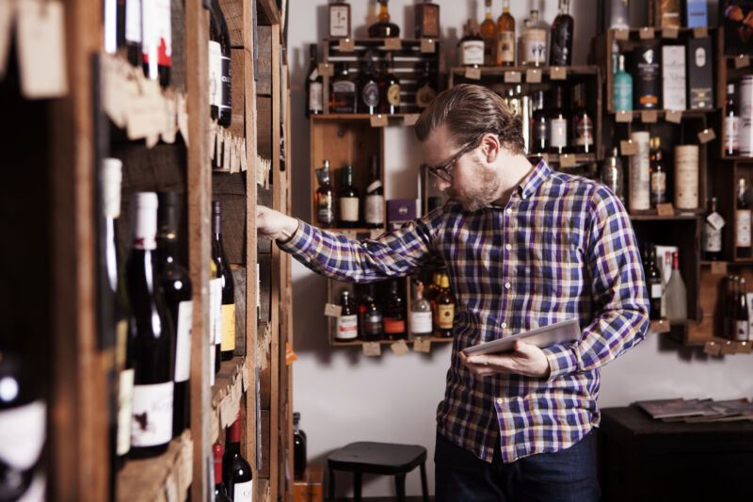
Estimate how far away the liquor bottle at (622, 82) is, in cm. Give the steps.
Edge pixels: (622, 54), (622, 111)
True span ~ 29.6 cm
Span in pixels = 111 - 54 = 57 px
Focal length ~ 630 px
Depth = focal length * true span / span in pixels = 630 * 29.6 / 57 = 327.2 cm
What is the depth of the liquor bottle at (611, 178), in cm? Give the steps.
Edge pixels: (616, 146), (619, 199)
True span ~ 27.0 cm
Span in pixels = sqrt((619 - 616)**2 + (199 - 146)**2) = 53 px
Depth = focal length * true span / span in pixels = 630 * 27.0 / 53 = 320.9 cm
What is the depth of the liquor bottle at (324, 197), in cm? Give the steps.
Edge pixels: (325, 160), (324, 227)
True span ~ 34.1 cm
Span in pixels = sqrt((325 - 324)**2 + (227 - 160)**2) = 67 px
Depth = focal length * true span / span in pixels = 630 * 34.1 / 67 = 320.6 cm
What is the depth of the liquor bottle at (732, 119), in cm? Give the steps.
Edge pixels: (732, 82), (730, 155)
True span ~ 38.0 cm
Span in pixels = sqrt((732 - 730)**2 + (155 - 82)**2) = 73 px
Depth = focal length * true span / span in pixels = 630 * 38.0 / 73 = 327.9 cm
